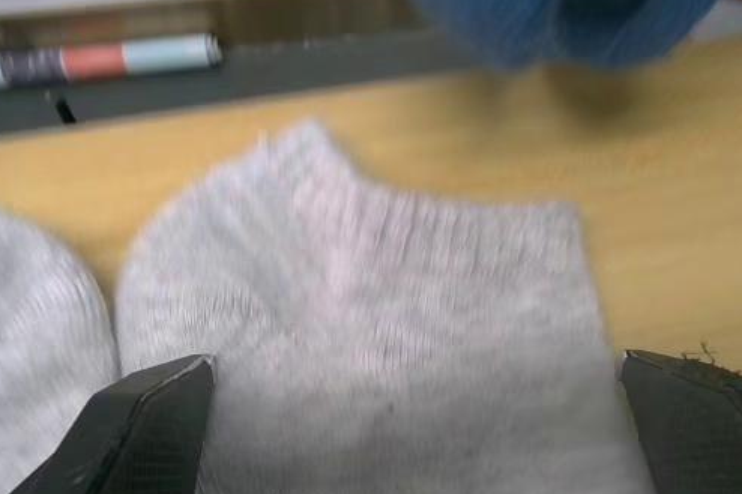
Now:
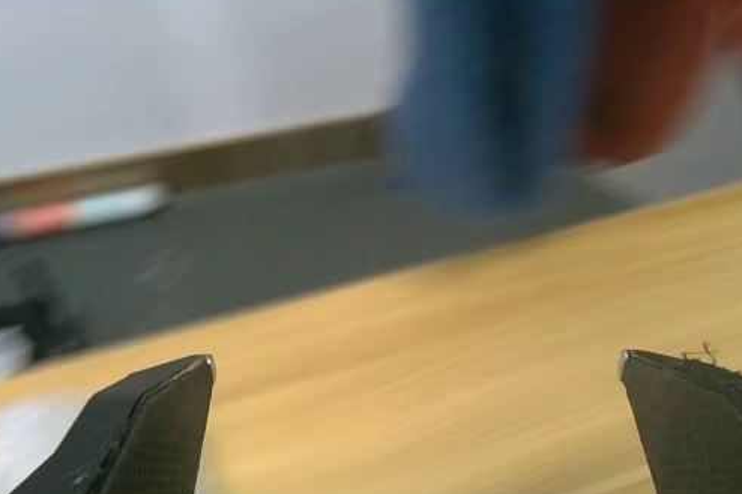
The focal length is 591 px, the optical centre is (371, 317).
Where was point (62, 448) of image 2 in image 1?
on the gripper
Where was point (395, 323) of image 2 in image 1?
[459, 149]
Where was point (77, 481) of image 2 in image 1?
on the gripper
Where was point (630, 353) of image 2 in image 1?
on the gripper
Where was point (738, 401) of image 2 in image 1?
on the gripper
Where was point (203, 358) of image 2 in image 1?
on the gripper
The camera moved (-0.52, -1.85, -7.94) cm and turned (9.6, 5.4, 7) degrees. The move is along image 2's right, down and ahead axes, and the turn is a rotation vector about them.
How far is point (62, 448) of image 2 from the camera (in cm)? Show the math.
Same point in image 1: it moves with the camera, so can't triangulate
Depth: about 6.8 cm
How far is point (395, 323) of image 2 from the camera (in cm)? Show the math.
Same point in image 1: (459, 149)
Lens distortion: small
With the camera's turn undone = (459, 149) rotated by (-9.6, -5.4, -7) degrees = (386, 247)
Parallax in y = 247 - 323 = -76 px
Pixels from centre = 247 - 317 = -70 px
Depth = (focal length * move down - pixels from centre * move ahead) / parallax = (591 * (-1.85) - (-70) * (-7.94)) / (-76) = (-1093.35 - 555.8) / (-76) = -1649.15 / (-76) = 21.7 cm
